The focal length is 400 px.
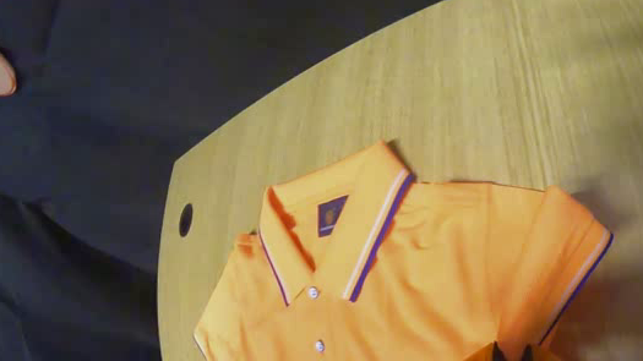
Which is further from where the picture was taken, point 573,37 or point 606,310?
point 573,37

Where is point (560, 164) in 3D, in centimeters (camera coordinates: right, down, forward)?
(12.9, -1.1, 18.5)

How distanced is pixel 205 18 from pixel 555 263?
352 millimetres

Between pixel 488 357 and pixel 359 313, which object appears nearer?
pixel 488 357

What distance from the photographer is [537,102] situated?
0.684 feet

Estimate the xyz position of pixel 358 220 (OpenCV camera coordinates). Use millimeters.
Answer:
(25, 32, 276)

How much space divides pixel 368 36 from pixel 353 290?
0.27 meters

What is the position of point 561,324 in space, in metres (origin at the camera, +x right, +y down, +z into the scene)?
(0.113, 0.086, 0.158)

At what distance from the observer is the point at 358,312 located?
0.856ft

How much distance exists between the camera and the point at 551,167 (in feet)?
0.62

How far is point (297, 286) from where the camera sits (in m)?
0.32

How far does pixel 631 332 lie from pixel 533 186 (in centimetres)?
10.7

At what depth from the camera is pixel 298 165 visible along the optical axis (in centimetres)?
38.1

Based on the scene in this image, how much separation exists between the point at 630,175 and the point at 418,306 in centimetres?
15.3

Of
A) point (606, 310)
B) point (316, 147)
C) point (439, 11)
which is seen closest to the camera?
point (606, 310)

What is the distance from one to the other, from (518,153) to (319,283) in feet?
0.60

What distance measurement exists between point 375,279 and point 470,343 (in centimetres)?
8.3

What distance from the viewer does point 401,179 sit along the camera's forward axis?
26.1 cm

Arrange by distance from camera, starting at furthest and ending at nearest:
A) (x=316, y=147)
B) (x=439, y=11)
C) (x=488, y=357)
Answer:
(x=316, y=147)
(x=439, y=11)
(x=488, y=357)

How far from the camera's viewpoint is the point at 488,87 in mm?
241

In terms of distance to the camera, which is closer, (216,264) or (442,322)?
(442,322)

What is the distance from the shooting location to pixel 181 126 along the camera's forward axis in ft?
1.84

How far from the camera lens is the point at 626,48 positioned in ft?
0.56
